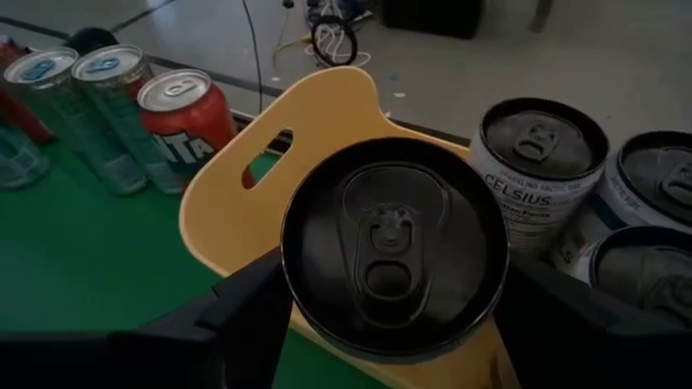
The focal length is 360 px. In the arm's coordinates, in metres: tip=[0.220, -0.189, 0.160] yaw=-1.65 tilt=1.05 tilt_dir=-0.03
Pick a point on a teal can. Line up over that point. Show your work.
Teal can: pixel (39, 79)
Spot straight below the gripper: (383, 257)
Offset right in the image ≈ -0.247 m
Offset up in the image ≈ 0.179 m
Image right, in the arm's axes = (cos(yaw), sin(yaw)) = (cos(-1.65), sin(-1.65)) = (-0.079, -0.997)
Image up, in the arm's axes = (-sin(yaw), cos(yaw)) = (0.997, -0.079)
Move = offset right × image right + offset up × image up = -0.247 × (-0.079, -0.997) + 0.179 × (0.997, -0.079) = (0.198, 0.232) m
Target = tip + move = (0.220, -0.189) + (0.198, 0.232) = (0.418, 0.043) m
Distance to move = √(0.198² + 0.232²) = 0.305 m
Already lined up (within 0.02 m)? 0.305 ≥ 0.02, so no
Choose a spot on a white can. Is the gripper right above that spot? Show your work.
White can: pixel (640, 196)
Spot straight below the gripper: (383, 257)
Offset right in the image ≈ 0.101 m
Offset up in the image ≈ 0.032 m
Image right, in the arm's axes = (cos(yaw), sin(yaw)) = (cos(-1.65), sin(-1.65)) = (-0.079, -0.997)
Image up, in the arm's axes = (-sin(yaw), cos(yaw)) = (0.997, -0.079)
Move = offset right × image right + offset up × image up = 0.101 × (-0.079, -0.997) + 0.032 × (0.997, -0.079) = (0.024, -0.103) m
Target = tip + move = (0.220, -0.189) + (0.024, -0.103) = (0.244, -0.292) m
Distance to move = √(0.024² + (-0.103)²) = 0.106 m
Lined up (within 0.02 m)? 0.106 ≥ 0.02, so no
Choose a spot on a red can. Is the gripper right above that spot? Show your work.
Red can: pixel (186, 113)
Spot straight below the gripper: (383, 257)
Offset right in the image ≈ -0.132 m
Offset up in the image ≈ 0.152 m
Image right, in the arm's axes = (cos(yaw), sin(yaw)) = (cos(-1.65), sin(-1.65)) = (-0.079, -0.997)
Image up, in the arm's axes = (-sin(yaw), cos(yaw)) = (0.997, -0.079)
Move = offset right × image right + offset up × image up = -0.132 × (-0.079, -0.997) + 0.152 × (0.997, -0.079) = (0.162, 0.120) m
Target = tip + move = (0.220, -0.189) + (0.162, 0.120) = (0.382, -0.069) m
Distance to move = √(0.162² + 0.120²) = 0.202 m
Lined up (within 0.02 m)? 0.202 ≥ 0.02, so no
